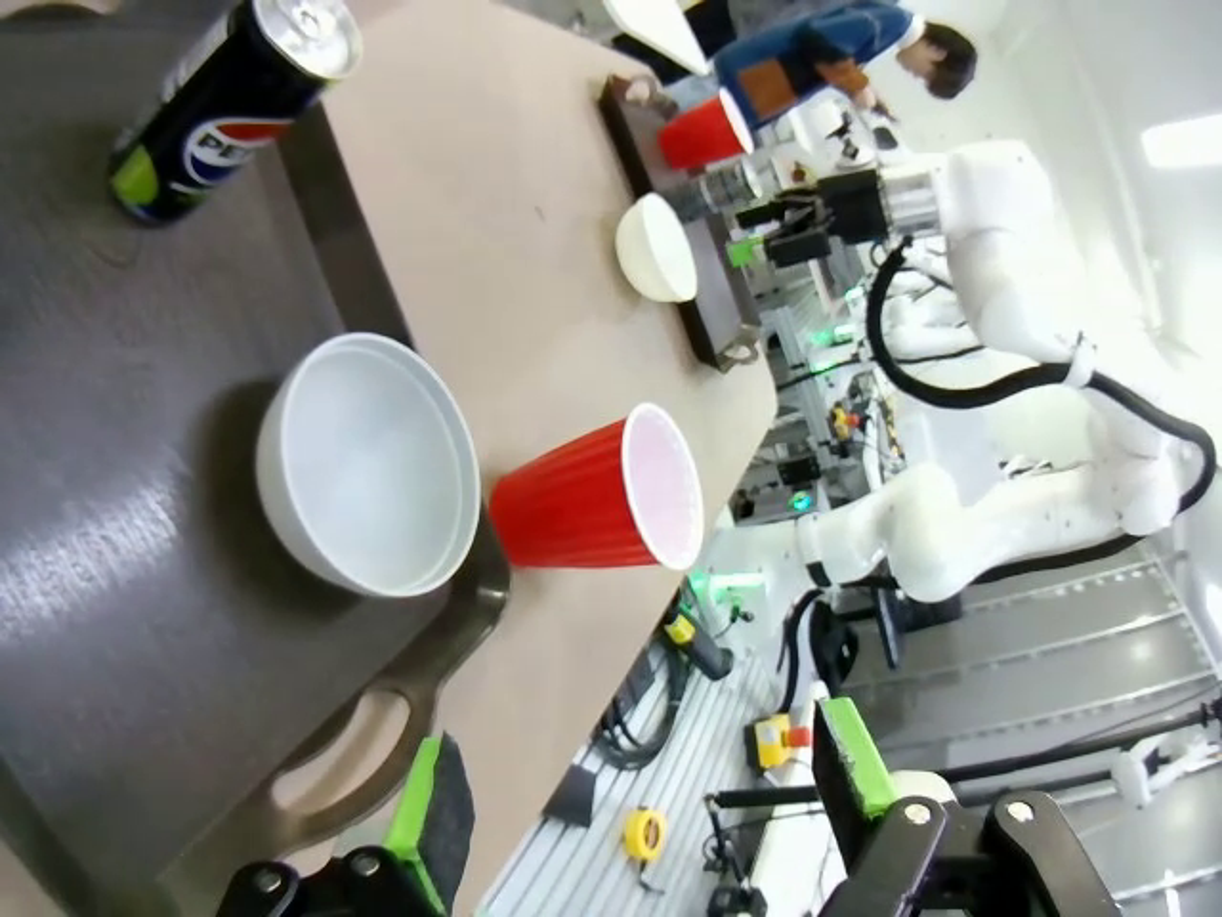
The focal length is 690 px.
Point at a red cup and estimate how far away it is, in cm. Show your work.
Position in the image: (613, 497)
Edges: (569, 444), (629, 564)
Apparent size = √((629 - 569)² + (564 - 444)²) = 134 px
Real size ≈ 7.6 cm
Distance from the camera = focal length × real size / apparent size = 690 × 7.6 / 134 = 39.1 cm
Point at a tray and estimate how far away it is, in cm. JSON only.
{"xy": [176, 658], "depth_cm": 21.8}
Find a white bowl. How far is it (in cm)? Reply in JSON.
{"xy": [367, 469], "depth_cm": 30.8}
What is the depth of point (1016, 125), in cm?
367.0
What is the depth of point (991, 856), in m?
0.08
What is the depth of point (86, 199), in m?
0.21
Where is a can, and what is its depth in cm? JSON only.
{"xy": [270, 58], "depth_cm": 17.7}
